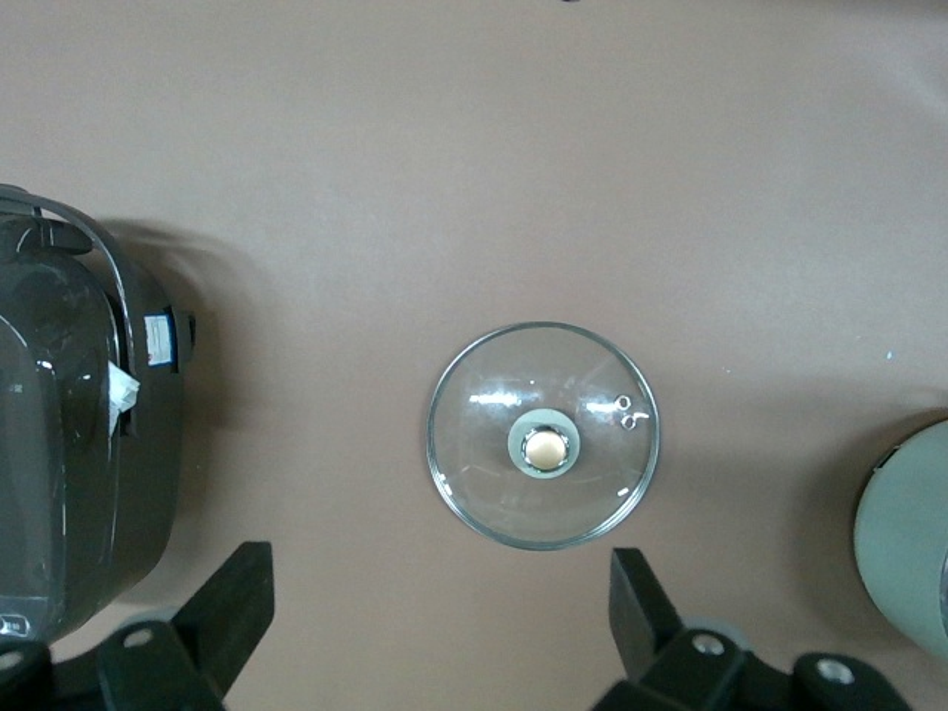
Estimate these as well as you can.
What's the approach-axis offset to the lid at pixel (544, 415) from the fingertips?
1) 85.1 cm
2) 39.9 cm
2
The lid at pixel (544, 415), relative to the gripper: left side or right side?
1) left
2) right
2
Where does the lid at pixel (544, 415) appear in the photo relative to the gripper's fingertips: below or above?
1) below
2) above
2
